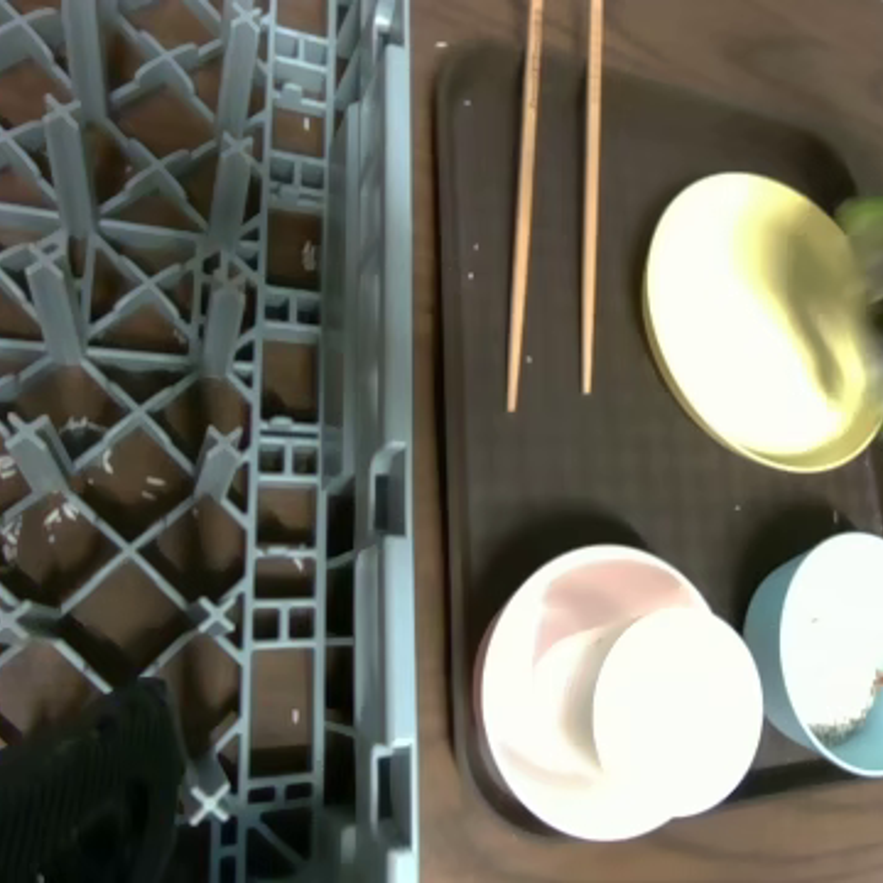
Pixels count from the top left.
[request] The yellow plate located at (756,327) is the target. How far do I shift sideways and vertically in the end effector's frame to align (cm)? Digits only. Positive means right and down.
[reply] (12.0, 7.7)
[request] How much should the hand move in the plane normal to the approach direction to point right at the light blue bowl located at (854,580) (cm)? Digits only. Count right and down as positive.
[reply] (16.4, 18.9)
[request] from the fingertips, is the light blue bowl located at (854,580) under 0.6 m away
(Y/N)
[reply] Y.
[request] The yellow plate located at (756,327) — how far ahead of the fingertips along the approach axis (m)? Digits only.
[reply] 0.394
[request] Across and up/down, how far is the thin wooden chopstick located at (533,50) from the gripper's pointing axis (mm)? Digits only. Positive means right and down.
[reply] (-14, -74)
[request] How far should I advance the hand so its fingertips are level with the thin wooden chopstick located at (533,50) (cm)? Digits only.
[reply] 43.0
